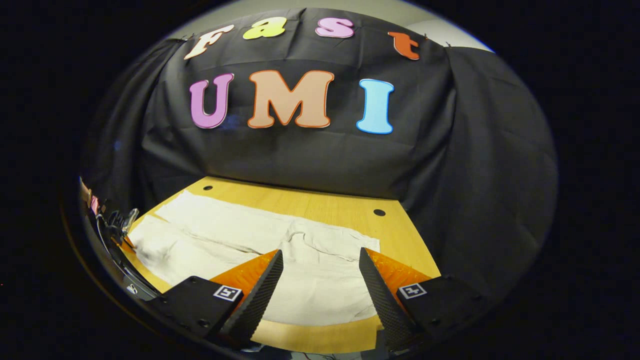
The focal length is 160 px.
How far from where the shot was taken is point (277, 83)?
496mm

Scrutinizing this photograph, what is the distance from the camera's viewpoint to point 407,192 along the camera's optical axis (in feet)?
2.438

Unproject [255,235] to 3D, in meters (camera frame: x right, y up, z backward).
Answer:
(-0.199, -0.180, -0.443)

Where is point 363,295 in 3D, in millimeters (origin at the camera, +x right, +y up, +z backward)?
(99, -289, -275)

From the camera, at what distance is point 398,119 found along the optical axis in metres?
0.579

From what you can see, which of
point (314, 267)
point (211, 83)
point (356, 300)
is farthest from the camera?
point (211, 83)

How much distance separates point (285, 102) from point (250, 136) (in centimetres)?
21.4

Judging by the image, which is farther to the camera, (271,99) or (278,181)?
(278,181)

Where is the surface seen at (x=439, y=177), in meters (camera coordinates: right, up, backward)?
(0.618, 0.038, -0.672)

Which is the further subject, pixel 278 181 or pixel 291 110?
pixel 278 181

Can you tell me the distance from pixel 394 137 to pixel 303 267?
63.8 cm

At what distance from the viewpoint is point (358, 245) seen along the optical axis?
43.3cm

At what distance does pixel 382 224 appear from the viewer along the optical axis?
0.553m

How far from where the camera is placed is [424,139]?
619 mm

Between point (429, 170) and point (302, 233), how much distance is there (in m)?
0.681

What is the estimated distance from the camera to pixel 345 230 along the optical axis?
50.0cm

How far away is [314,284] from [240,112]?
2.378ft

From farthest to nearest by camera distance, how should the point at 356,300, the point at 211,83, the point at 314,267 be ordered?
1. the point at 211,83
2. the point at 314,267
3. the point at 356,300

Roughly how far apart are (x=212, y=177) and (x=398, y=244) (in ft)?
3.234

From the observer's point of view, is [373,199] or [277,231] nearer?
[277,231]

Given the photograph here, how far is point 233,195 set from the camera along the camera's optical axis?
65.9 centimetres

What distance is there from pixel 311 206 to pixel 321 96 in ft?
1.639

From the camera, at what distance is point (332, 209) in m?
0.641
